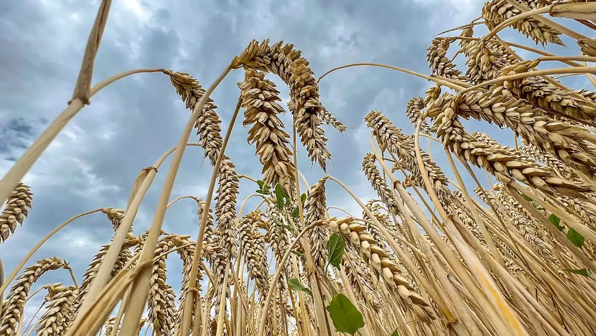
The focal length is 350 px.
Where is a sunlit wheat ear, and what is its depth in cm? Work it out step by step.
Pixel: (298, 91)
Endpoints: (263, 40), (330, 156)
Apparent size = sqrt((330 - 263)^2 + (156 - 40)^2) = 134 px
Actual size: about 7.5 cm
Distance from the camera = focal length * actual size / apparent size = 350 * 7.5 / 134 = 19.6 cm
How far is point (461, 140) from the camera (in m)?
0.24
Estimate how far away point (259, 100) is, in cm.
20.0
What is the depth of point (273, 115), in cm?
19.9
